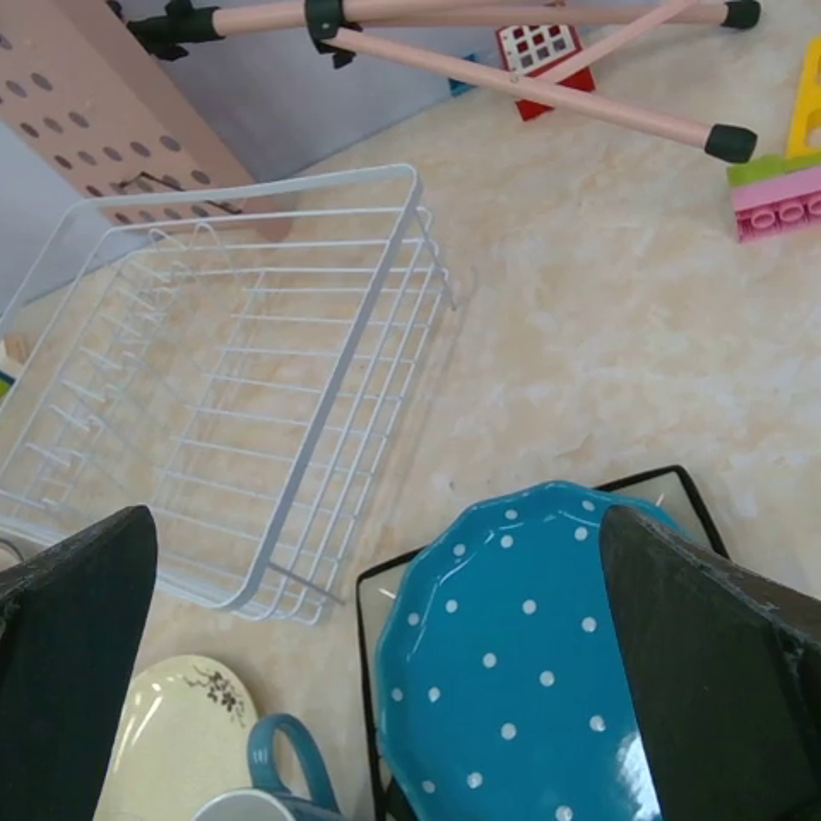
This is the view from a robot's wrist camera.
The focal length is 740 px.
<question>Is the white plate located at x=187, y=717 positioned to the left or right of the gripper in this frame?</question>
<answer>Left.</answer>
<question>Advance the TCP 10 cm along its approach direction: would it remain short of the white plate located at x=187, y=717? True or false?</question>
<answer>False.</answer>
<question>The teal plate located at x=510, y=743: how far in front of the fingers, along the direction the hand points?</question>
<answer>3.4 cm.</answer>
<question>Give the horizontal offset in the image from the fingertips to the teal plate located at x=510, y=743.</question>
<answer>6.2 cm to the right.</answer>
